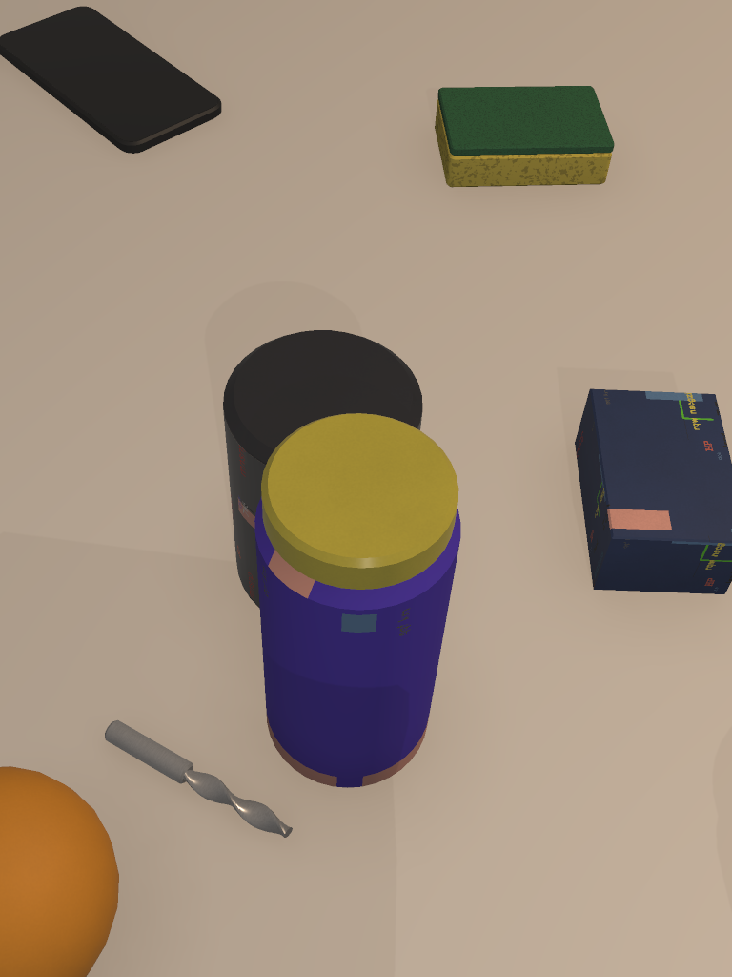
What depth would a depth sensor at the camera report for the spot at x=1, y=55?
A: 205 mm
B: 745 mm
C: 391 mm
D: 1420 mm
-> B
At what distance from the camera does the sponge seen at x=522, y=135 appear?
A: 110 mm
B: 364 mm
C: 200 mm
D: 662 mm
-> D
I wonder if the box seen at x=656, y=491 is further away from the camera than the spot at x=651, y=374.
A: No
B: Yes
-> A
Work out how far the jar seen at x=354, y=592 is from the camera's viewpoint.
A: 1093 mm
B: 1982 mm
C: 332 mm
D: 602 mm
-> C
In the actual world, the jar seen at x=354, y=592 is how far from the box seen at x=656, y=491?
A: 287 mm
B: 201 mm
-> B
Give an estimate of the distance between the spot at x=300, y=363 and the sponge seen at x=522, y=135.
A: 1204 mm
B: 610 mm
C: 156 mm
D: 309 mm
-> D
As seen in the photo, which lies farther from the camera: the spot at x=23, y=696 or the spot at x=135, y=142?
A: the spot at x=23, y=696
B: the spot at x=135, y=142
-> B
